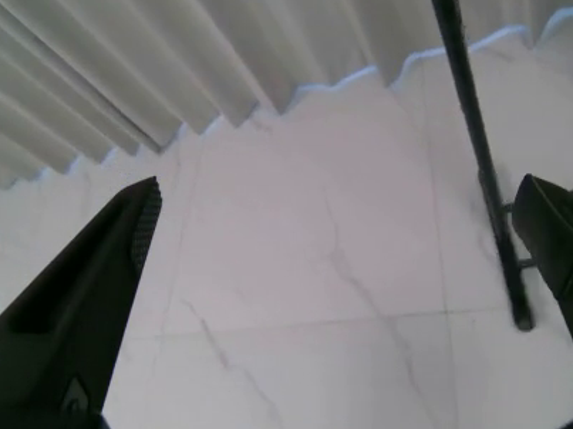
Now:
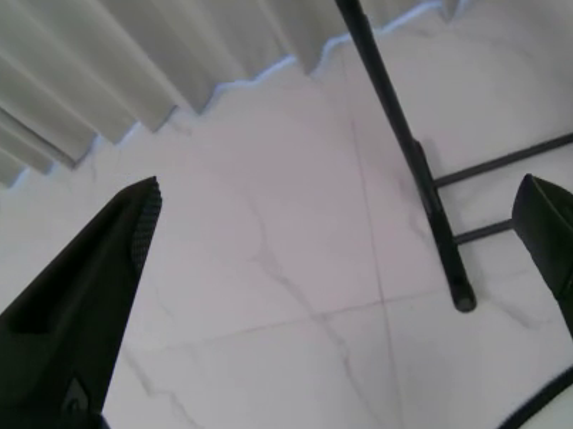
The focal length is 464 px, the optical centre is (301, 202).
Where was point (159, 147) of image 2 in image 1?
[240, 140]
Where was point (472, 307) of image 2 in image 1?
[531, 327]
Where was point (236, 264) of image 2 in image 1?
[310, 261]
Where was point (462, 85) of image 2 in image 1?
[539, 114]
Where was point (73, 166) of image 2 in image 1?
[158, 151]
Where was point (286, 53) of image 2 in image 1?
[368, 63]
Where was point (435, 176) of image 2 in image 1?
[505, 202]
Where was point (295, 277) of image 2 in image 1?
[364, 279]
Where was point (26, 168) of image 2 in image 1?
[115, 147]
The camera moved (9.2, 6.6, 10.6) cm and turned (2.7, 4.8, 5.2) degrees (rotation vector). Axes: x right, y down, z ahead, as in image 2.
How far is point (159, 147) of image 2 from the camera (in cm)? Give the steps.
Same point in image 1: (240, 140)
Lens distortion: small
Corrected for the turn = (240, 140) rotated by (-2.7, -4.8, -5.2) degrees = (196, 169)
Parallax in x = 196 - 159 = 37 px
Pixels from centre = 196 - 301 = -105 px
Depth = (focal length * move right - pixels from centre * move ahead) / parallax = (464 * 9.2 - (-105) * 10.6) / 37 = (4268.8 - (-1113)) / 37 = 5381.8 / 37 = 145.5 cm
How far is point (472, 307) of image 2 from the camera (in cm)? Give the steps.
Same point in image 1: (531, 327)
Lens distortion: small
Corrected for the turn = (531, 327) rotated by (-2.7, -4.8, -5.2) degrees = (498, 326)
Parallax in x = 498 - 472 = 26 px
Pixels from centre = 498 - 301 = 197 px
Depth = (focal length * move right - pixels from centre * move ahead) / parallax = (464 * 9.2 - 197 * 10.6) / 26 = (4268.8 - 2088.2) / 26 = 2180.6 / 26 = 83.9 cm
